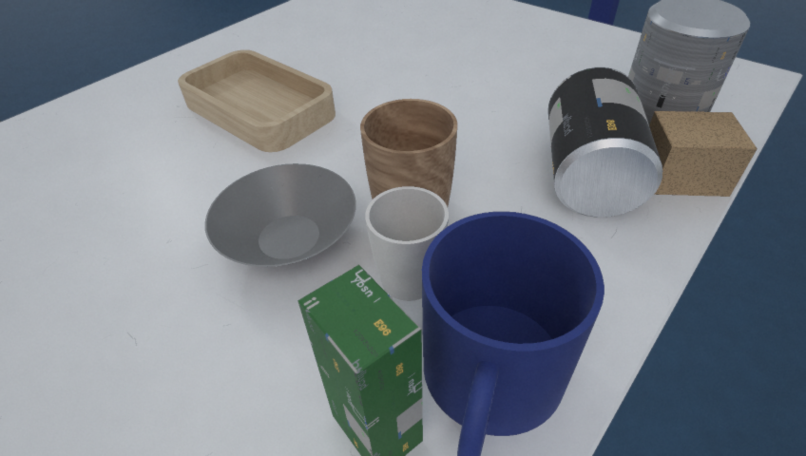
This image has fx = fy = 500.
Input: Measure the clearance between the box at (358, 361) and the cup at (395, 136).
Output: about 0.121 metres
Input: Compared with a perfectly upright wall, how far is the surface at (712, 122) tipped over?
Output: about 90°
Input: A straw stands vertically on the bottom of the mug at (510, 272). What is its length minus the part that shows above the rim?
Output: about 0.081 metres
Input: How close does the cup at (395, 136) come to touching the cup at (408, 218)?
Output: about 0.012 metres
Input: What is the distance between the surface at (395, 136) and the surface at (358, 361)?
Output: about 0.238 metres
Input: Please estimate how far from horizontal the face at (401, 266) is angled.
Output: about 85°
